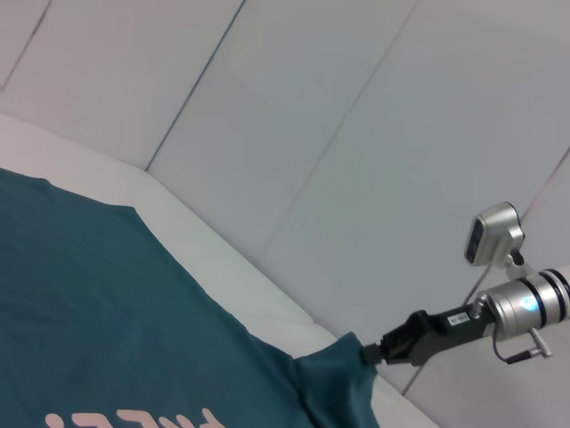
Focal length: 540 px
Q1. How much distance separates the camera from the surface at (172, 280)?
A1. Roughly 72.4 centimetres

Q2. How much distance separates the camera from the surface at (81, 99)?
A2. Roughly 107.5 centimetres

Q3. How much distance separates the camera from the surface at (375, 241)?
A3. Roughly 97.9 centimetres

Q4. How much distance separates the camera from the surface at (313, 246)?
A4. Roughly 104.2 centimetres

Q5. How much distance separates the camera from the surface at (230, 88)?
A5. Roughly 119.6 centimetres

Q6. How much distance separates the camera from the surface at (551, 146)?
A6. Roughly 85.7 centimetres

